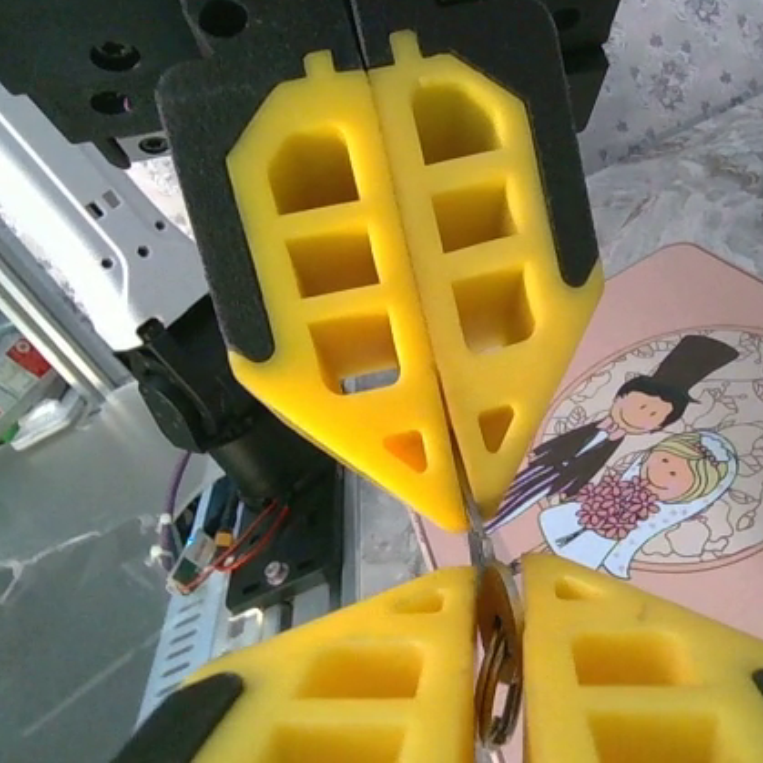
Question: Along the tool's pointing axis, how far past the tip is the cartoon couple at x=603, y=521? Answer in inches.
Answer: 4.6

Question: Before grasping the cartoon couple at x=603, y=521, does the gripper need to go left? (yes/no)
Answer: No.

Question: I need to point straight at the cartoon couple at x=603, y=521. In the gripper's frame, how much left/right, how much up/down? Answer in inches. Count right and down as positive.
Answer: [1.5, 3.5]

